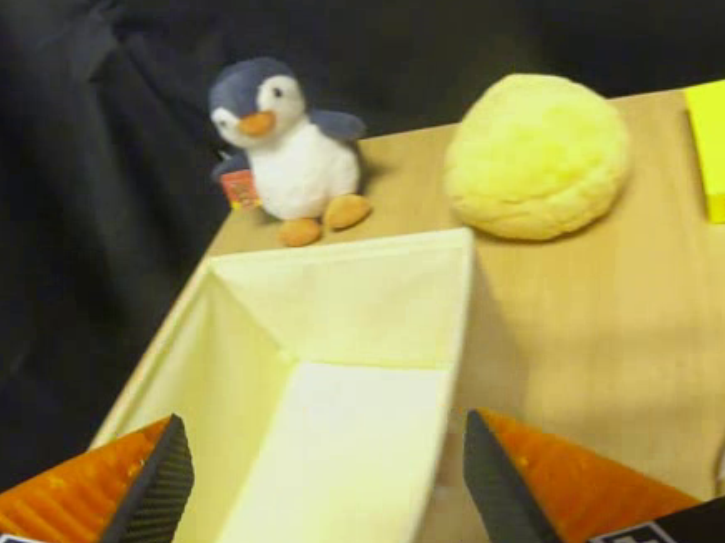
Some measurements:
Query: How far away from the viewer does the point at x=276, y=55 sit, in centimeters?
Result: I'd estimate 81.4 centimeters.
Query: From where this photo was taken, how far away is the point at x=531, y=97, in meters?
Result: That's 0.437 meters.
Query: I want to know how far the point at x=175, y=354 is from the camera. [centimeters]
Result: The depth is 34.6 centimeters.
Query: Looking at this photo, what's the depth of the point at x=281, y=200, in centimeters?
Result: Roughly 59.2 centimeters.
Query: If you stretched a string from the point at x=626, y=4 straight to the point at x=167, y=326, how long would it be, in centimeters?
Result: Roughly 64.8 centimeters.
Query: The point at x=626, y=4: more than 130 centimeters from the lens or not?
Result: no
